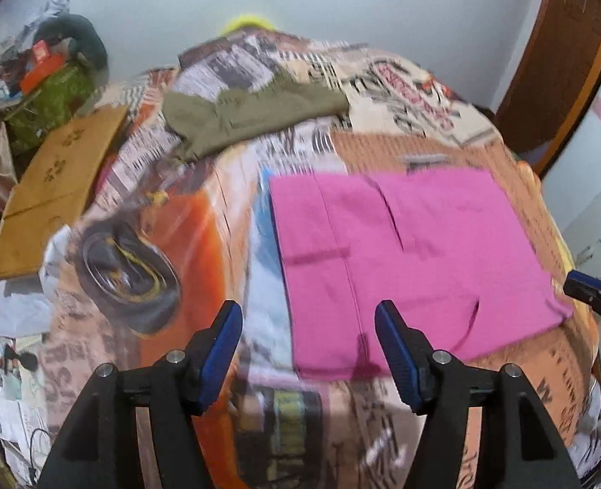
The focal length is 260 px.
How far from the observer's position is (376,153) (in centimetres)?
37.7

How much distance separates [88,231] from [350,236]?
0.276 m

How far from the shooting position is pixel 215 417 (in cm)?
14.3

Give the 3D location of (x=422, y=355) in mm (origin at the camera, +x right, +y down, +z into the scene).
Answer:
(41, 38, 76)

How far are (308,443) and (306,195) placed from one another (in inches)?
7.67

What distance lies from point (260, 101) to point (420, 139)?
0.984 feet

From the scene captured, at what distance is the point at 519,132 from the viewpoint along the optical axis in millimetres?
1468

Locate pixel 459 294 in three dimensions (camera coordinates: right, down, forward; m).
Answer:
(0.131, 0.042, 0.183)

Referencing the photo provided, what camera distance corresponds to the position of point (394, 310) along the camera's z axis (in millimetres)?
105

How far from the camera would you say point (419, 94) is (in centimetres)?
49.9

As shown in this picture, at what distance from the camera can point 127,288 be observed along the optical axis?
232 millimetres

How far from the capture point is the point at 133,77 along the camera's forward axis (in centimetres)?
69.4

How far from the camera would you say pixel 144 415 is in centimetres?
16.0

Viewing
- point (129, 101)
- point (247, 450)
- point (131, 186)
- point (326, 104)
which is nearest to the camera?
point (247, 450)

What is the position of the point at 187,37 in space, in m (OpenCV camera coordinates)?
(-0.641, -1.141, 1.002)

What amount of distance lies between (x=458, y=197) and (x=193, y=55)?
75.2cm

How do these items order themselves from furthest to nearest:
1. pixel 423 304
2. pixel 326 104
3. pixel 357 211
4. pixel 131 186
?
pixel 326 104 → pixel 131 186 → pixel 357 211 → pixel 423 304

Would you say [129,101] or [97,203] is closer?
[97,203]

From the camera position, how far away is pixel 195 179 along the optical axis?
0.349 metres

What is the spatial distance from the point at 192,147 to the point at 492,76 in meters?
2.478

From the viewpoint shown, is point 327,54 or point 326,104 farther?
point 327,54

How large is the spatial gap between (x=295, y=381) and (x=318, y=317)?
4.5cm

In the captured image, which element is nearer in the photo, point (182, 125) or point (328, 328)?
point (328, 328)
